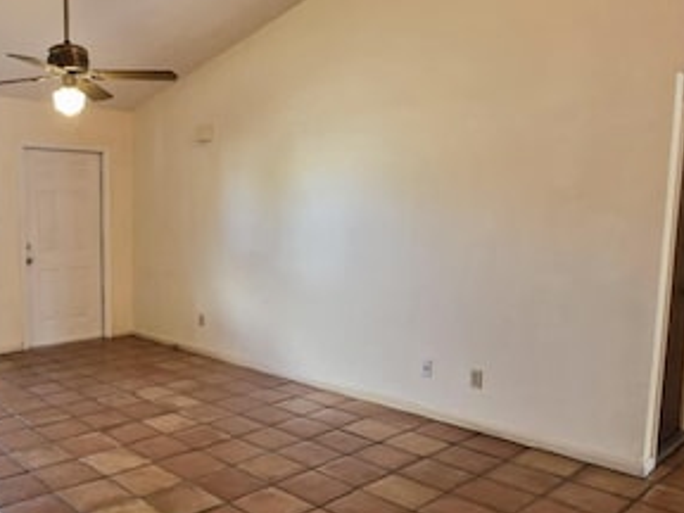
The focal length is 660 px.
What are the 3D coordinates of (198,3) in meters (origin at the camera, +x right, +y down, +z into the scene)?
(-1.03, -1.78, 4.60)

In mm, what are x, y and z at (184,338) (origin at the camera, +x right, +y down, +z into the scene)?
(-1529, 789, 6173)

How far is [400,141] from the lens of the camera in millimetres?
4548

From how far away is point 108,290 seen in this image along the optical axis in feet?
21.3

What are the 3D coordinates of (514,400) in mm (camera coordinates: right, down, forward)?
(968, 856, 4223)

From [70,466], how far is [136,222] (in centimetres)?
367

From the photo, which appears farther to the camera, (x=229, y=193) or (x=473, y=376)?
(x=229, y=193)

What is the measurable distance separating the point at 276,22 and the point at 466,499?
3.63 metres

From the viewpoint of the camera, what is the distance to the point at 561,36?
3.95 meters

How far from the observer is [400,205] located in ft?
15.0

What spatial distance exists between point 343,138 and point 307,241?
0.81 meters

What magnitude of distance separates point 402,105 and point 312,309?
162cm

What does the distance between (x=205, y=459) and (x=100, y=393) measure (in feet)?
4.83

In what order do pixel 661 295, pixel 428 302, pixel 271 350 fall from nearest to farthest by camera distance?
pixel 661 295 < pixel 428 302 < pixel 271 350

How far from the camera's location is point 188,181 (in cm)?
597

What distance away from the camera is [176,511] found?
2.92 meters

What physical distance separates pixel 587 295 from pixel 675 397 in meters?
1.10

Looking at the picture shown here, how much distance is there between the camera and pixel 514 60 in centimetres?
410

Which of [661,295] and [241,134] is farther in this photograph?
[241,134]

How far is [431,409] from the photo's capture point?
14.9 ft

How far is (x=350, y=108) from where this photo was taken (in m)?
4.76

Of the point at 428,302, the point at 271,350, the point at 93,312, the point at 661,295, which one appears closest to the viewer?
the point at 661,295
